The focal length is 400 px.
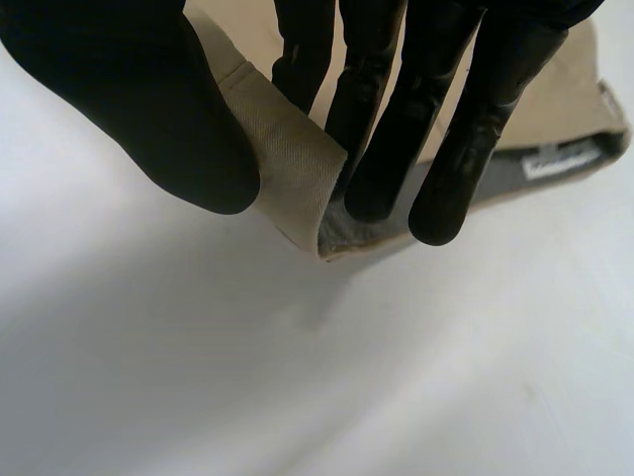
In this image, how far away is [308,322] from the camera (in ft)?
1.208

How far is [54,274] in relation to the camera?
1.088 feet

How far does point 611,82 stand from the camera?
1.643ft

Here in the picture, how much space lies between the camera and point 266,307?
363 mm

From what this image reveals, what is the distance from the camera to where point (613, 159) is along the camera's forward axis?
468 millimetres

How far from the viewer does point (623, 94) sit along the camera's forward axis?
50.2 centimetres

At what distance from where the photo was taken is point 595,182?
0.460 metres

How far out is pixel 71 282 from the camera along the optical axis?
0.332m

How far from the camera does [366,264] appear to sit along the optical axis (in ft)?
1.271
